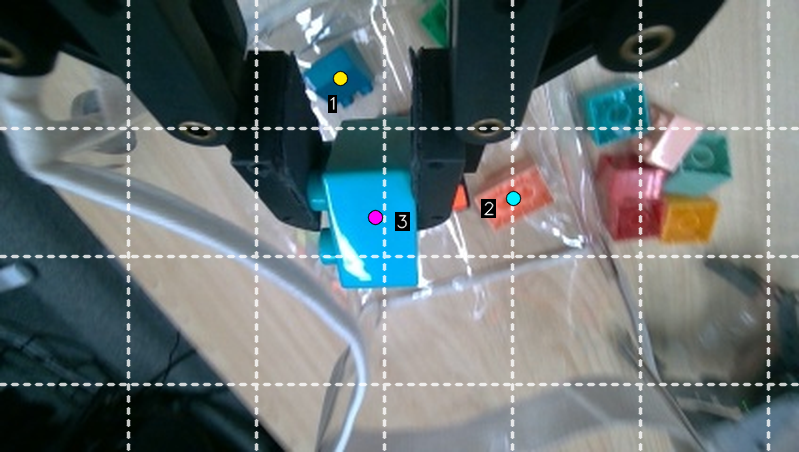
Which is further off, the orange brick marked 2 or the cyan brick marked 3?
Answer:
orange brick
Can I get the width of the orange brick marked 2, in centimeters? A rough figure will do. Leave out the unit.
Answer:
5
